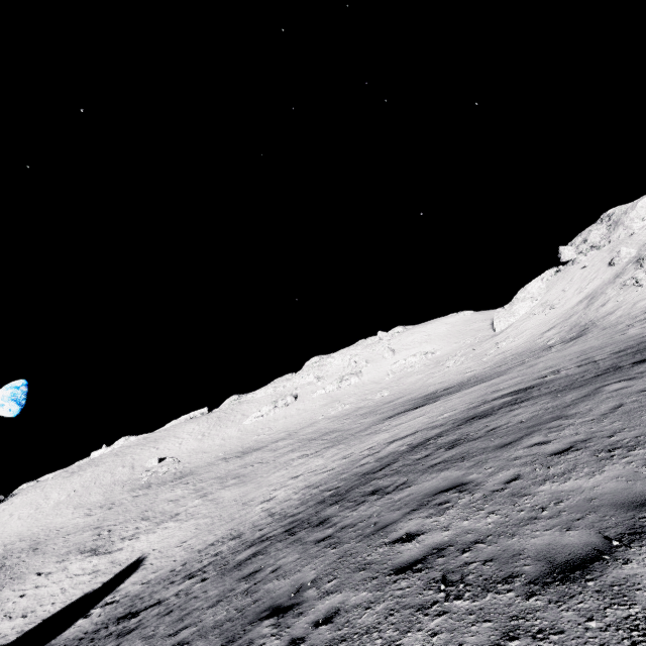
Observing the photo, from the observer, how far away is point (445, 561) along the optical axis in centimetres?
446

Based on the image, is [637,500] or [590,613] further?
[637,500]

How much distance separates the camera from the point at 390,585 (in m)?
4.44

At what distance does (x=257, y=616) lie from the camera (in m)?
5.60

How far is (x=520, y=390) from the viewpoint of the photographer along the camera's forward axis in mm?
16609

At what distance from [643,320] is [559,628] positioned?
36.1m

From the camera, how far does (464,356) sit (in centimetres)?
5572

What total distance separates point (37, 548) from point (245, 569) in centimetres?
4382

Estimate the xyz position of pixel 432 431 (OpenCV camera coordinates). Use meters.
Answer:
(5.48, 5.43, 16.17)

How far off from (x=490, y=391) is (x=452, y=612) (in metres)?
20.4

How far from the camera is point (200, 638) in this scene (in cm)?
610

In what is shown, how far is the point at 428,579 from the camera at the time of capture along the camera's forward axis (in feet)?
13.7

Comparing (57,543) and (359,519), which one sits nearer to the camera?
(359,519)

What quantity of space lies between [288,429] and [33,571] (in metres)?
35.7

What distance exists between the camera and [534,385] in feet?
53.9

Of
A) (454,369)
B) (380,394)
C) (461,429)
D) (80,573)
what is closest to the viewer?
(461,429)

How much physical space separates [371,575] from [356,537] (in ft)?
7.21

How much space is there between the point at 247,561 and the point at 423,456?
698cm

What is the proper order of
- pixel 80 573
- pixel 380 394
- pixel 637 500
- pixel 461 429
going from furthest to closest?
pixel 380 394 > pixel 80 573 > pixel 461 429 > pixel 637 500

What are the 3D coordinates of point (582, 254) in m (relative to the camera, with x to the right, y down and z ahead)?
(45.39, -11.90, 56.41)

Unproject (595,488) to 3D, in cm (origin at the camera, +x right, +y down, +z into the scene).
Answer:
(396, 240, 470)

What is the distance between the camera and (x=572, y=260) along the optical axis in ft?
191
